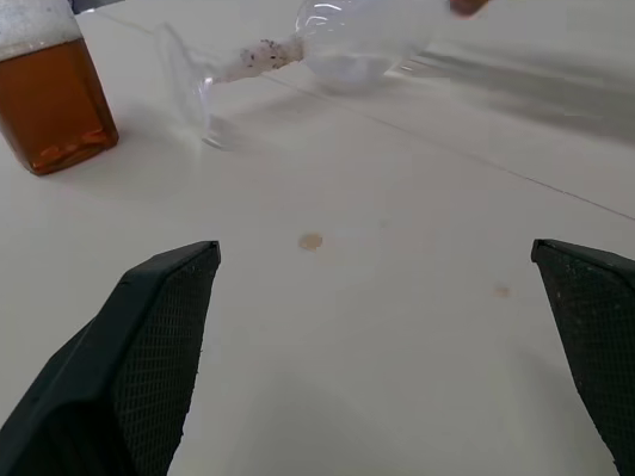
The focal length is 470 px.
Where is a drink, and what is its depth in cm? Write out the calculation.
Location: (44, 97)
Endpoints: (27, 53), (67, 166)
Apparent size = √((67 − 27)² + (166 − 53)²) = 120 px
Physical size ≈ 6.4 cm
Distance from the camera = focal length × physical size ÷ apparent size = 470 × 6.4 ÷ 120 = 25.1 cm
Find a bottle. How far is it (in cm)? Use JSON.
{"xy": [18, 41], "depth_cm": 22.6}
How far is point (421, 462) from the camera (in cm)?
12.0
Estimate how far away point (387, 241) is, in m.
0.194
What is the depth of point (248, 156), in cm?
26.1
